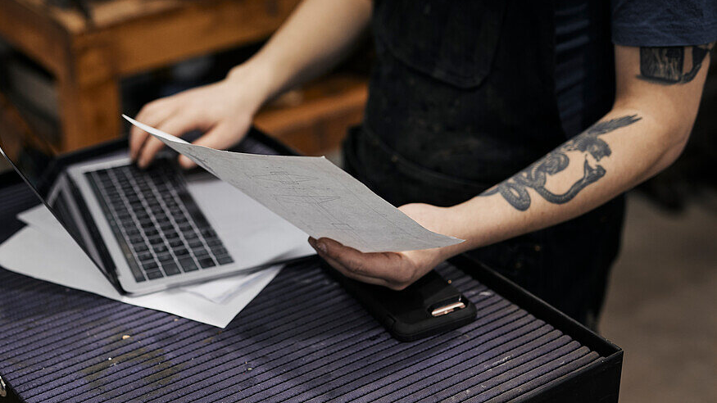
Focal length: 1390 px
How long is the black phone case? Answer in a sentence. The object referred to as the black phone case is roughly 0.16 metres long.
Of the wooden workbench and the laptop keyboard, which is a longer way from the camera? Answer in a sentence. Checking the wooden workbench against the laptop keyboard, the farther from the camera turns out to be the wooden workbench.
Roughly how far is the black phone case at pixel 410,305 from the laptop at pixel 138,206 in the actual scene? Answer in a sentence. Going straight from the black phone case at pixel 410,305 to the laptop at pixel 138,206 covers 0.36 metres.
